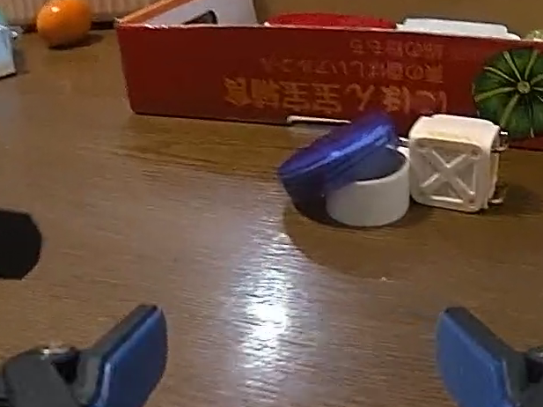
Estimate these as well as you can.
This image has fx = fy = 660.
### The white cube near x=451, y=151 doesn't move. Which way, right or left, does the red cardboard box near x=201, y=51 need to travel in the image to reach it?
Right

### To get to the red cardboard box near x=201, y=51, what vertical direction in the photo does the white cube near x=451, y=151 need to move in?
Up

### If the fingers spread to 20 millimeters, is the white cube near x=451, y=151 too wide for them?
Yes

